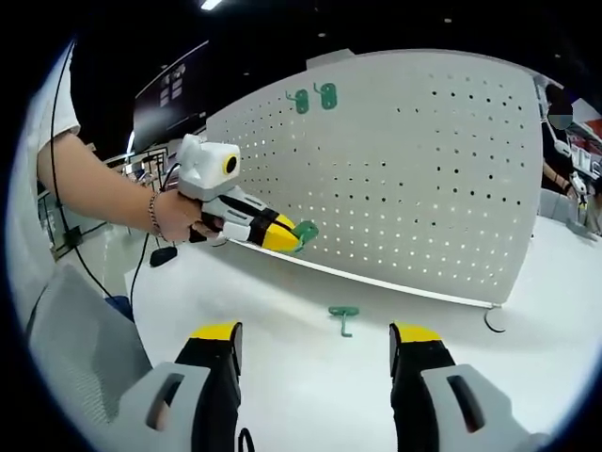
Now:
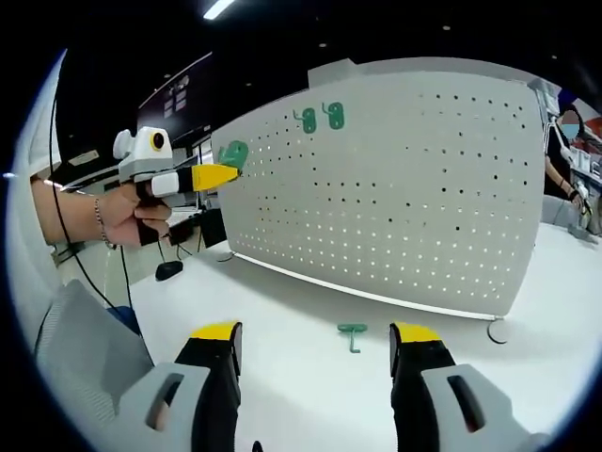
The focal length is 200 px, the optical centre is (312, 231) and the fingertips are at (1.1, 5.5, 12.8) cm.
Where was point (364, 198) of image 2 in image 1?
[357, 177]
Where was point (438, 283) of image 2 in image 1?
[433, 267]
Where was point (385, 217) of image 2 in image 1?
[378, 196]
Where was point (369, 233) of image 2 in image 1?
[361, 213]
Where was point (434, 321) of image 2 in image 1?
[428, 306]
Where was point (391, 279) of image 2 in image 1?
[385, 261]
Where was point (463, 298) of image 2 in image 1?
[459, 284]
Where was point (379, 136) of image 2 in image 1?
[372, 115]
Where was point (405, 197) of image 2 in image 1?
[399, 176]
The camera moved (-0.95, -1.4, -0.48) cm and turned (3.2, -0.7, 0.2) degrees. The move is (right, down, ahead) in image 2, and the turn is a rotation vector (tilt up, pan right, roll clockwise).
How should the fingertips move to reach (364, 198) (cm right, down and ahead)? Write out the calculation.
Match in image 1: (357, 177)
Lens distortion: small
With the camera's turn undone = (357, 177) rotated by (-3.2, 0.7, -0.2) degrees = (359, 189)
Disparity in y = 189 − 198 = -9 px, too small to triangulate
Depth ≈ 29.4 cm
Right of the camera ≈ 7.9 cm
Down from the camera ≈ -5.1 cm
From the fingertips = (right, down, depth) − fingertips = (7.9, -5.1, 29.4) − (1.1, 5.5, 12.8) = (6.8, -10.6, 16.6) cm
Would the fingertips close on that exact spot? no
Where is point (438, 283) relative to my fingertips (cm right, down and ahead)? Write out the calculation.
Match in image 1: (433, 267)
Lens distortion: too large to triangulate
Depth ≈ 26.3 cm
Right of the camera ≈ 20.1 cm
Down from the camera ≈ 8.3 cm
From the fingertips = (right, down, depth) − fingertips = (20.1, 8.3, 26.3) − (1.1, 5.5, 12.8) = (19.0, 2.8, 13.5) cm
Would the fingertips close on that exact spot? no
